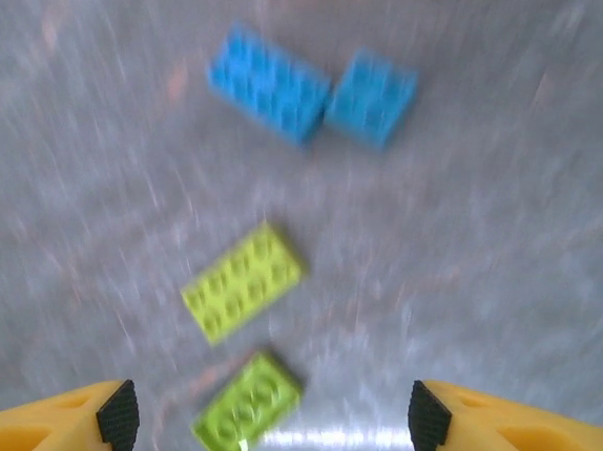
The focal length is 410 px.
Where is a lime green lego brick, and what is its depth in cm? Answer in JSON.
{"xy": [265, 392], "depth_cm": 22.1}
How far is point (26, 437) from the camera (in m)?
0.070
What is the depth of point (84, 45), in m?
0.270
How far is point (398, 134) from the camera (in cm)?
20.4
